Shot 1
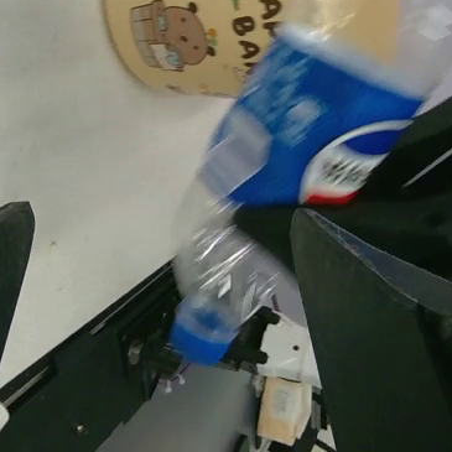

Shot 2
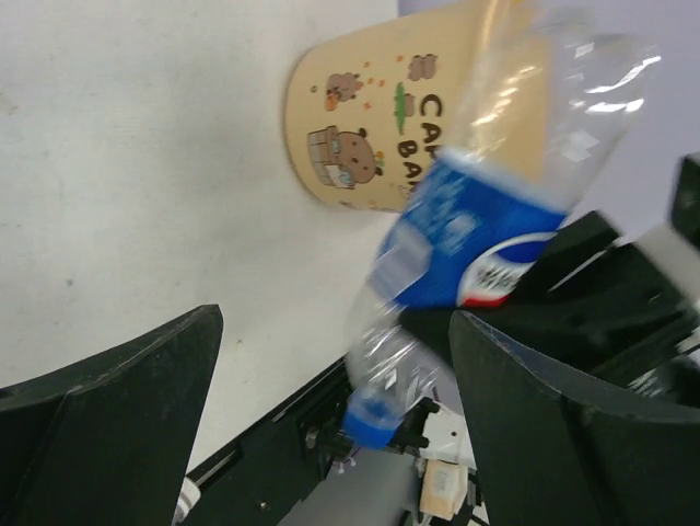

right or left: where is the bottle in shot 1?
right
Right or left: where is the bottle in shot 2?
right
